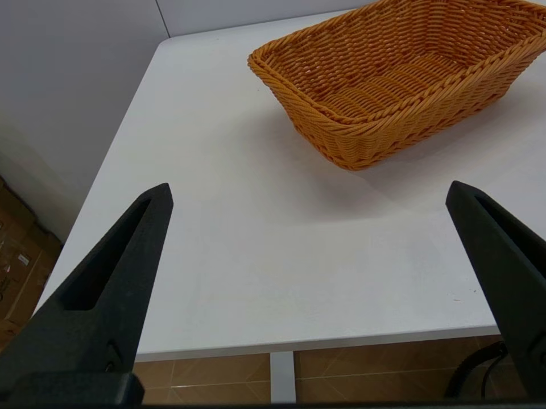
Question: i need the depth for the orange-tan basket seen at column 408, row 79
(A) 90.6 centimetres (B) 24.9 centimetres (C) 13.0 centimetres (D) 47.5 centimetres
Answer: D

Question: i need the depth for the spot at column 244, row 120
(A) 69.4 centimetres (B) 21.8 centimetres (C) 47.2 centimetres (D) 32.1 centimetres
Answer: C

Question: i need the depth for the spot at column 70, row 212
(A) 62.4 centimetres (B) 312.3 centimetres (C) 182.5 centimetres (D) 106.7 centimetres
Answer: D

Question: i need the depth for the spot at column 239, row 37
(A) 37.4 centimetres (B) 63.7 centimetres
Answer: B

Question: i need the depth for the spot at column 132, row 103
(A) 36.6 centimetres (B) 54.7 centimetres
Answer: B

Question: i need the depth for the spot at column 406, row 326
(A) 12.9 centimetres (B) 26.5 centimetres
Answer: B

